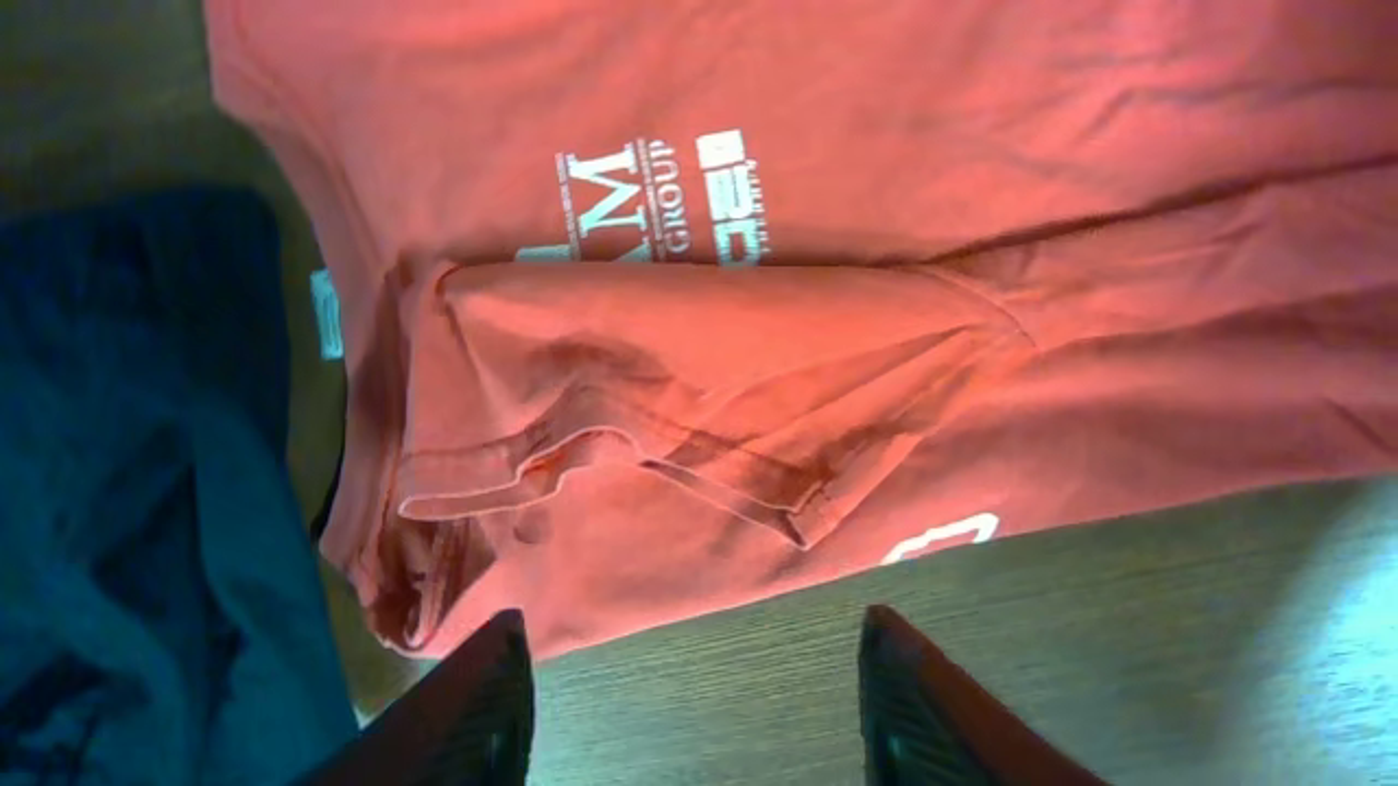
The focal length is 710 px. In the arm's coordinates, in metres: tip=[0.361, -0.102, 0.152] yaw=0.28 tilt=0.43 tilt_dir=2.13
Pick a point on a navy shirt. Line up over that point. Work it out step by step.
Navy shirt: at (132, 481)
Where the gripper would land: (752, 474)
Error right in the picture ≈ -0.189 m
Error up in the picture ≈ 0.000 m
Picture right, in the arm's axes = (cos(yaw), sin(yaw)) = (cos(0.28), sin(0.28)) = (0.961, 0.276)
Picture up, in the arm's axes = (-sin(yaw), cos(yaw)) = (-0.276, 0.961)
Move = error right · picture right + error up · picture up = -0.189 · (0.961, 0.276) + 0.000 · (-0.276, 0.961) = (-0.182, -0.052) m
Goal = tip + move = (0.361, -0.102) + (-0.182, -0.052) = (0.179, -0.154) m
Distance to move = √((-0.182)² + (-0.052)²) = 0.189 m
Lined up already (within 0.02 m)? 0.189 ≥ 0.02, so no
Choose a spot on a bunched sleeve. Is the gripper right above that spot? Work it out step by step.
Bunched sleeve: at (547, 437)
Where the gripper would land: (752, 474)
Error right in the picture ≈ -0.066 m
Error up in the picture ≈ 0.014 m
Picture right, in the arm's axes = (cos(yaw), sin(yaw)) = (cos(0.28), sin(0.28)) = (0.961, 0.276)
Picture up, in the arm's axes = (-sin(yaw), cos(yaw)) = (-0.276, 0.961)
Move = error right · picture right + error up · picture up = -0.066 · (0.961, 0.276) + 0.014 · (-0.276, 0.961) = (-0.067, -0.005) m
Goal = tip + move = (0.361, -0.102) + (-0.067, -0.005) = (0.294, -0.107) m
Distance to move = √((-0.067)² + (-0.005)²) = 0.067 m
Lined up (within 0.02 m)? 0.067 ≥ 0.02, so no
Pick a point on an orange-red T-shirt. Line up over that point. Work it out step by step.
Orange-red T-shirt: at (918, 151)
Where the gripper would land: (752, 474)
Error right in the picture ≈ 0.055 m
Error up in the picture ≈ 0.110 m
Picture right, in the arm's axes = (cos(yaw), sin(yaw)) = (cos(0.28), sin(0.28)) = (0.961, 0.276)
Picture up, in the arm's axes = (-sin(yaw), cos(yaw)) = (-0.276, 0.961)
Move = error right · picture right + error up · picture up = 0.055 · (0.961, 0.276) + 0.110 · (-0.276, 0.961) = (0.022, 0.121) m
Goal = tip + move = (0.361, -0.102) + (0.022, 0.121) = (0.383, 0.019) m
Distance to move = √(0.022² + 0.121²) = 0.123 m
Lined up already (within 0.02 m)? 0.123 ≥ 0.02, so no
